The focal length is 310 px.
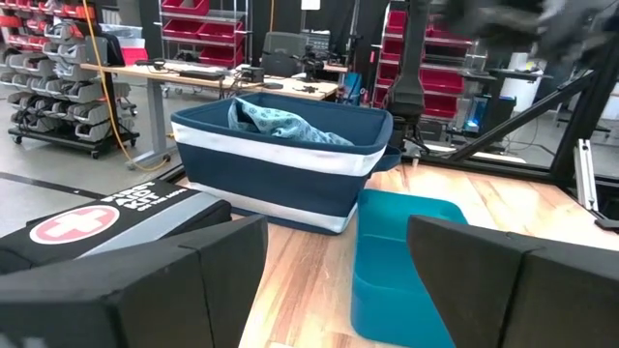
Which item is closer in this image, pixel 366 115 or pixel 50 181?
pixel 366 115

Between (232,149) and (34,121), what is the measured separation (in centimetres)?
295.5

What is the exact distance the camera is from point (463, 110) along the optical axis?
132.20 inches

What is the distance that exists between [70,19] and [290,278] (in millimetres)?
2725

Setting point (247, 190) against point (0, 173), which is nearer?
point (247, 190)

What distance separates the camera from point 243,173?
40.3 centimetres

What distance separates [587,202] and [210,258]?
29.87 inches

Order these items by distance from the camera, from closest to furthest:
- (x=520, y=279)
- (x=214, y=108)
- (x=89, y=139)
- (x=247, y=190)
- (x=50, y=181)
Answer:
(x=520, y=279) < (x=247, y=190) < (x=214, y=108) < (x=50, y=181) < (x=89, y=139)

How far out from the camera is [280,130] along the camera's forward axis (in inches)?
16.37

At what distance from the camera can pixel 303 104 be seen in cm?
64.6

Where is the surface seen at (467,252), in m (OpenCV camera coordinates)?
(0.040, 0.019, 0.079)

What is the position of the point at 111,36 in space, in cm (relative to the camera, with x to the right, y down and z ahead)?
(-137.5, -96.5, 212.4)

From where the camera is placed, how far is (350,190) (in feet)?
1.255

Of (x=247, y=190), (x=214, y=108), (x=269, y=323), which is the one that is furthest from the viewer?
(x=214, y=108)

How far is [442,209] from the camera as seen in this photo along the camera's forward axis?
1.348 ft

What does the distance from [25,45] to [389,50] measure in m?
3.206

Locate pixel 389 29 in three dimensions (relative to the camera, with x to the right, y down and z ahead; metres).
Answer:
(0.863, -1.649, 3.483)

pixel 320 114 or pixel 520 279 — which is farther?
pixel 320 114

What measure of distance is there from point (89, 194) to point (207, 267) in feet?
7.508

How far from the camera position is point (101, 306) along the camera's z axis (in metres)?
0.041

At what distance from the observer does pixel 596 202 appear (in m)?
0.588

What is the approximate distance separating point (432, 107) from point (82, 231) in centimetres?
353.9

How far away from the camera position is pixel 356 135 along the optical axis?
60.9cm
